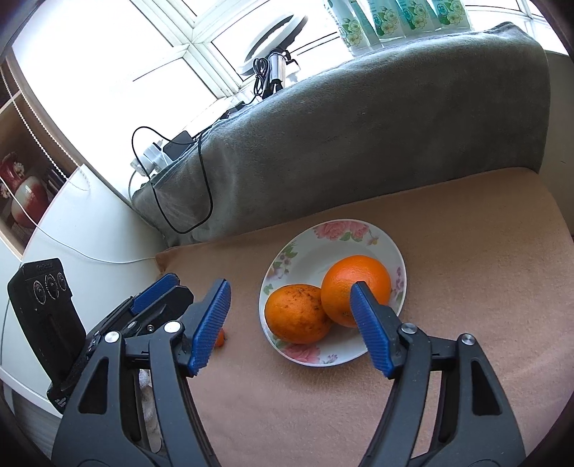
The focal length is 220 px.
more distant of the smooth orange @ 369,271 / the floral plate @ 396,252:
the floral plate
viewer distance to the grey blanket @ 359,137:
22 centimetres
depth at the speckled orange @ 294,313:
19 centimetres
depth to the tan cloth @ 466,287:
16 centimetres
pixel 125,250 z-depth:
47 centimetres
straight-line distance pixel 452,166 to pixel 351,266:
19 centimetres
3D dist the grey blanket @ 359,137 to the smooth orange @ 369,271:
14 centimetres
pixel 351,266 z distance from camera:
18 centimetres
